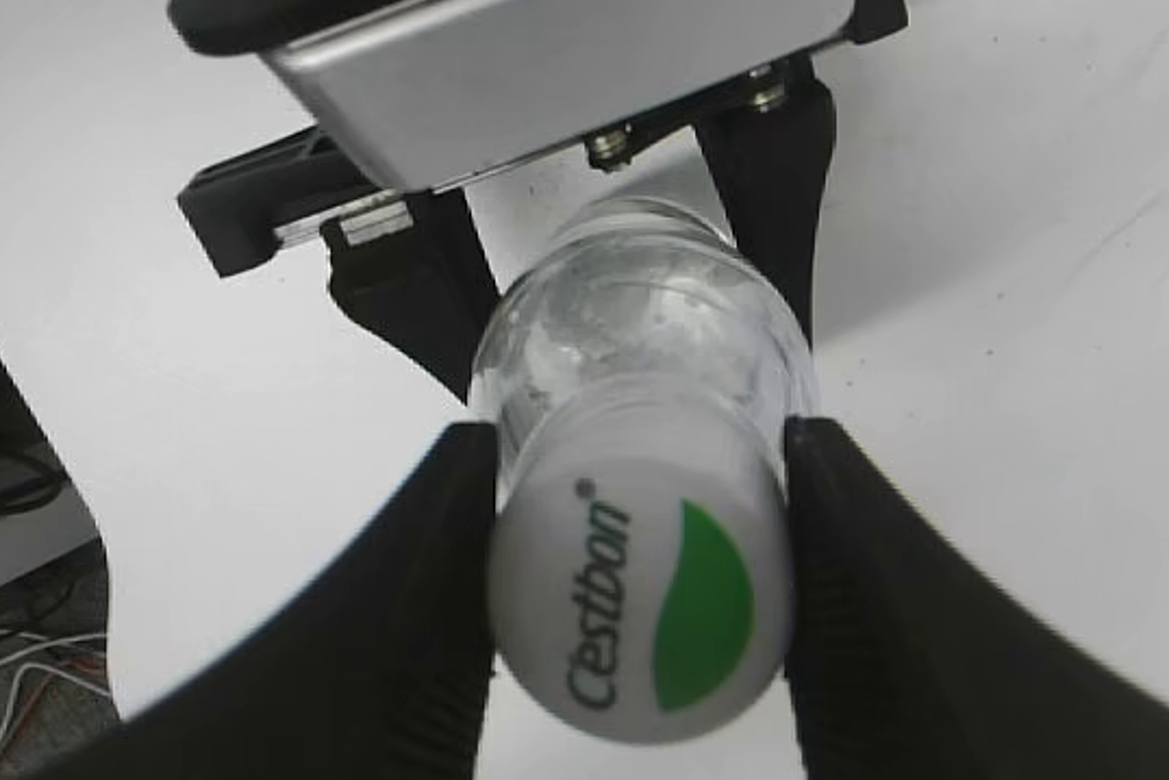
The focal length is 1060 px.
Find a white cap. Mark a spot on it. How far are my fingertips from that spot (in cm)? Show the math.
Where the fingertips would meet: pixel (644, 505), depth ≈ 12.1 cm
White cap: pixel (642, 587), depth ≈ 9.7 cm
Forward = object depth - fingertip depth = 9.7 - 12.1 = -2.4 cm
Right of the fingertips ≈ 0.0 cm
Down from the fingertips ≈ 0.2 cm
Straight-line distance = √(forward² + right² + down²) = √((-2.4)² + 0.0² + 0.2²) = 2.4 cm
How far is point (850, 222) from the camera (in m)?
0.274
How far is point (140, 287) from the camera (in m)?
0.280
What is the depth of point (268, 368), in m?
0.283
